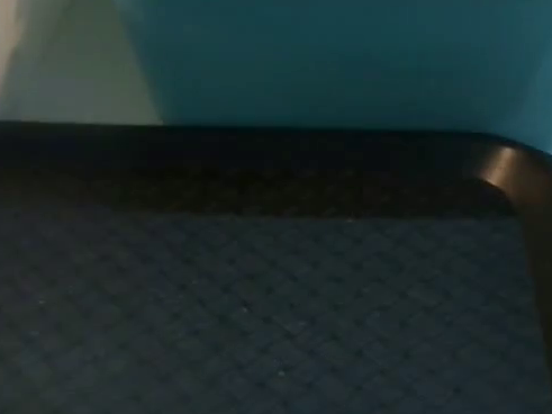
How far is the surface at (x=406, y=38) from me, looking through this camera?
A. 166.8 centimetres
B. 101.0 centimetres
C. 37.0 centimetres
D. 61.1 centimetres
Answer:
C
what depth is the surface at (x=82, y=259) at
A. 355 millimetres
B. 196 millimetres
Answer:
A
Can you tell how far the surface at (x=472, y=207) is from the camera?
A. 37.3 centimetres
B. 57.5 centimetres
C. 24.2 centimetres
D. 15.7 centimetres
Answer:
A
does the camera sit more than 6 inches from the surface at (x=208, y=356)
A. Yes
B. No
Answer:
A
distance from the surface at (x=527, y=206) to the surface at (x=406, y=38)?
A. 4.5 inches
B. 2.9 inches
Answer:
B
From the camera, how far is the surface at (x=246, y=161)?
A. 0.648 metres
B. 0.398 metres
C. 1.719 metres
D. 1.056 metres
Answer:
B
